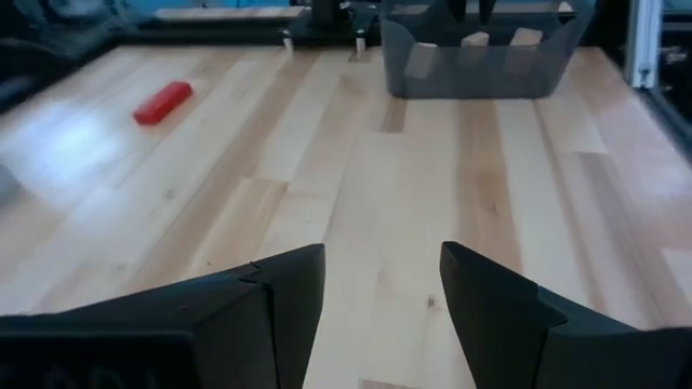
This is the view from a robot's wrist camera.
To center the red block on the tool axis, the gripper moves 0.228 m left and 0.014 m up.
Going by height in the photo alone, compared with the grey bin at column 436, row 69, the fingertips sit lower.
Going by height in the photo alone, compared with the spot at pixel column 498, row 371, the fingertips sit higher.
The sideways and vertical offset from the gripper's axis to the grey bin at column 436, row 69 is 0.078 m right and 0.057 m up.
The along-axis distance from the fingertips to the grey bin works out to 0.286 m.
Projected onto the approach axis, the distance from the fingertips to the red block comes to 0.296 m.
